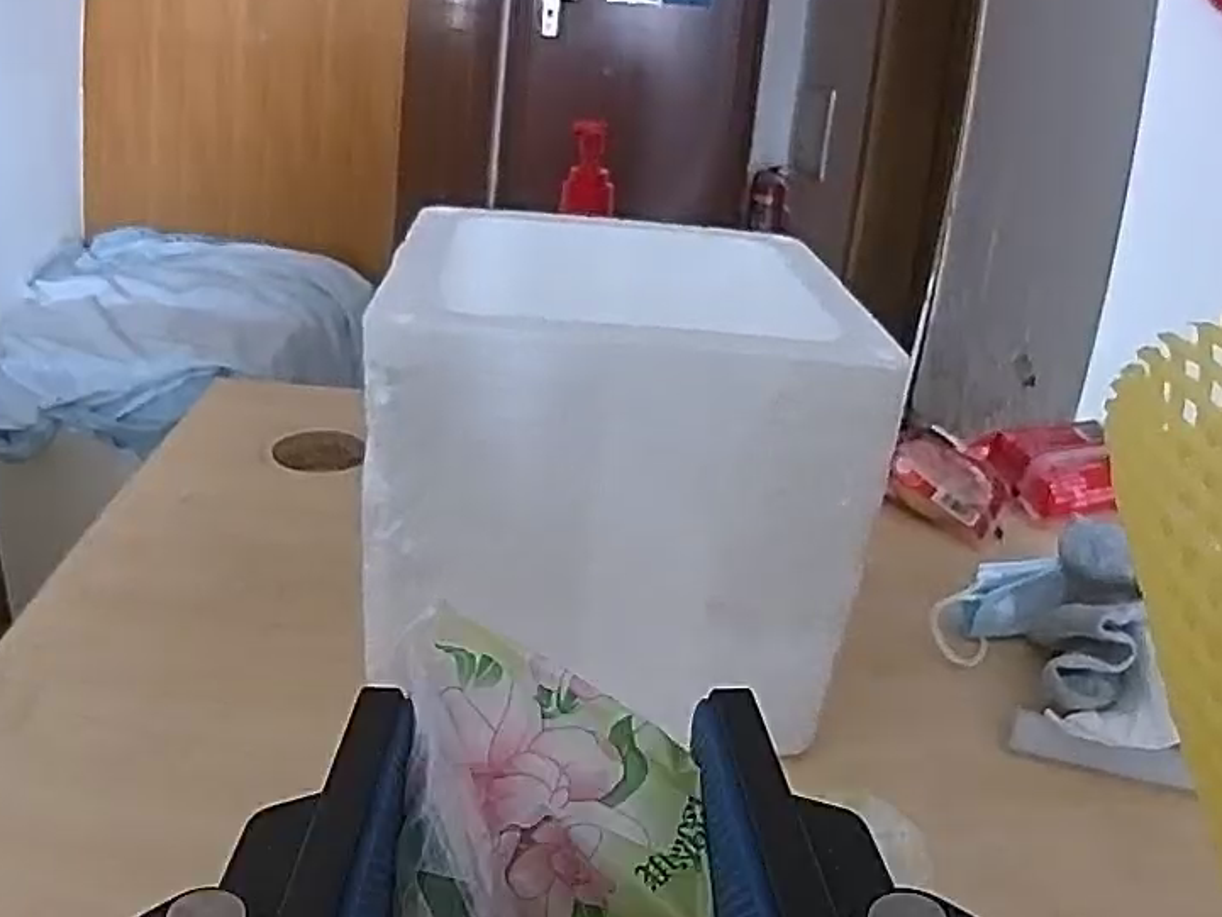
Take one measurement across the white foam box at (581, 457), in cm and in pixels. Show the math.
Actual size ≈ 16.7 cm
Opposite edges: (367, 415), (874, 515)
Size in pixels = sqrt((874 - 367)^2 + (515 - 415)^2) = 517 px
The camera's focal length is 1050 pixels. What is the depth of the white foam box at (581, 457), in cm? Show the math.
Distance from the camera = focal length * actual size / size in pixels = 1050 * 16.7 / 517 = 33.9 cm
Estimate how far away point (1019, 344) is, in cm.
202.0
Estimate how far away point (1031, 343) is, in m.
1.955
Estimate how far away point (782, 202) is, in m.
4.046
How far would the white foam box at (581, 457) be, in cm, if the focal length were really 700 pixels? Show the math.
Distance from the camera = focal length * actual size / size in pixels = 700 * 16.7 / 517 = 22.6 cm
